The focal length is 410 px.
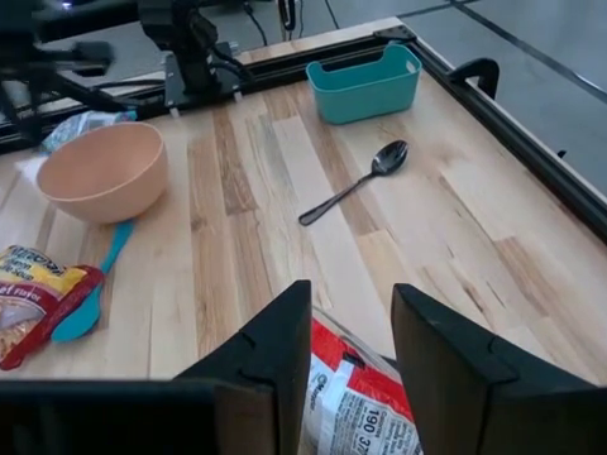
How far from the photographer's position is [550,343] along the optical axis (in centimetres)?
33.1

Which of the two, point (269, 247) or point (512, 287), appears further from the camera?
point (269, 247)

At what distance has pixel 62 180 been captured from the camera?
1.658 ft

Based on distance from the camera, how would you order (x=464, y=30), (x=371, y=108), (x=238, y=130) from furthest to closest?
(x=464, y=30) > (x=238, y=130) > (x=371, y=108)

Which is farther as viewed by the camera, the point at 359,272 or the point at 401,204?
the point at 401,204

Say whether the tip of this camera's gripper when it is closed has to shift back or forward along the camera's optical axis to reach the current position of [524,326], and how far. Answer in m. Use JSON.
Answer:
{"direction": "forward", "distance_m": 0.235}

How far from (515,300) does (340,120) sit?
1.136 feet

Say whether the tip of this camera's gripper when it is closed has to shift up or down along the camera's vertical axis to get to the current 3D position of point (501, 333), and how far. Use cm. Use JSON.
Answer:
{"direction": "down", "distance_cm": 7.1}

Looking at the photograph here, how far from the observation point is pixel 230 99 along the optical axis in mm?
697

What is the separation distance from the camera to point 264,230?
18.57 inches

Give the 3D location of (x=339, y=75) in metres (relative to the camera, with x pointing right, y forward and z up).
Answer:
(0.056, 0.630, 0.235)

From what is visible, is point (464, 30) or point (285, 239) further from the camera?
point (464, 30)

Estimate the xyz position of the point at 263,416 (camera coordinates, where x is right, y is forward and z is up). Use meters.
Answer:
(-0.005, 0.052, -0.024)

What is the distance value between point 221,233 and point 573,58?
2.641m

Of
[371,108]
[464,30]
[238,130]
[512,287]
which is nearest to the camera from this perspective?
[512,287]

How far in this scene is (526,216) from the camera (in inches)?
16.82

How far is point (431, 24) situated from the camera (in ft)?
9.357

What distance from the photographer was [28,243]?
1.690 feet

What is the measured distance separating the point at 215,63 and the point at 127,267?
40.2 cm

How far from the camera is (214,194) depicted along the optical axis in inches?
20.88

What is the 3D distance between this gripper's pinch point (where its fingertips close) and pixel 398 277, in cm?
30.3

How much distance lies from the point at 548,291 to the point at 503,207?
4.34 inches

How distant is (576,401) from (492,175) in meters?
0.487

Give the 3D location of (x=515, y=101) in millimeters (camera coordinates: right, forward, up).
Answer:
(1092, 2072, 648)

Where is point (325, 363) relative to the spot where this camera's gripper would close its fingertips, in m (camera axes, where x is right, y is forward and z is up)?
(-0.001, 0.114, -0.055)

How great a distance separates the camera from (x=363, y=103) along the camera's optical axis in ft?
1.887

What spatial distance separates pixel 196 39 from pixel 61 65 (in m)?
0.259
